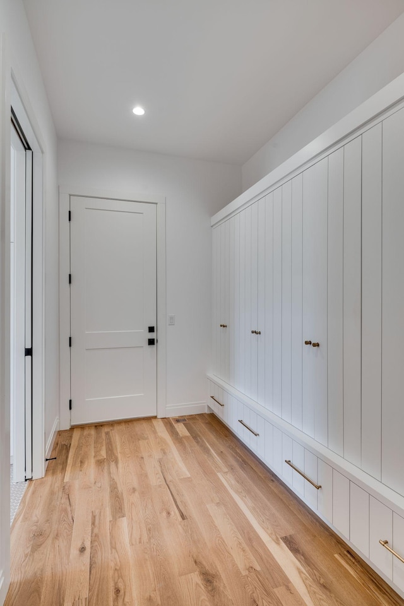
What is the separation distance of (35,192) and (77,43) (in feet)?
3.01

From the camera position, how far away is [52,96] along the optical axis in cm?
238

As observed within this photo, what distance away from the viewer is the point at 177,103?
2463 mm

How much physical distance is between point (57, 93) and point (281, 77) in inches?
63.2

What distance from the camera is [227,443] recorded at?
8.93 feet

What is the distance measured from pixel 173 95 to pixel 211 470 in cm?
274

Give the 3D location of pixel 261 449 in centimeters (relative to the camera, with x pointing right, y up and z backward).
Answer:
(43, -106, -231)

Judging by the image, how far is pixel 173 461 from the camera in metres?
2.42

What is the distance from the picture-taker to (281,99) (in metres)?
2.40

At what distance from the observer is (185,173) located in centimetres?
340

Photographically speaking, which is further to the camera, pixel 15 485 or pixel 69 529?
pixel 15 485

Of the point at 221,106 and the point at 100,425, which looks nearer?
the point at 221,106

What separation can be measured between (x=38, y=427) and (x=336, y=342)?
1961 mm

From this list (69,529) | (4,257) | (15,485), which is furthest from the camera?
(15,485)

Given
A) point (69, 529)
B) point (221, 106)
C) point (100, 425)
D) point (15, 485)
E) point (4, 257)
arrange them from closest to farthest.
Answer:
1. point (4, 257)
2. point (69, 529)
3. point (15, 485)
4. point (221, 106)
5. point (100, 425)

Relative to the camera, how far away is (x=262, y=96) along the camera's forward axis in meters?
2.37

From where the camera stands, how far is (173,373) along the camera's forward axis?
3.34m

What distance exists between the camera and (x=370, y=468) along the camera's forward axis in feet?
4.71

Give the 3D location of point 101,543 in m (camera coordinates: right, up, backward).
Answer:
(-0.50, -1.20, -1.60)

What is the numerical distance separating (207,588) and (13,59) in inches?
96.4

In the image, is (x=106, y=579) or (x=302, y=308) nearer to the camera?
(x=106, y=579)

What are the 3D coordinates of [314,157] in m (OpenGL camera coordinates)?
(0.63, 0.82, -1.81)

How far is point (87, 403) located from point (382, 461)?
254cm
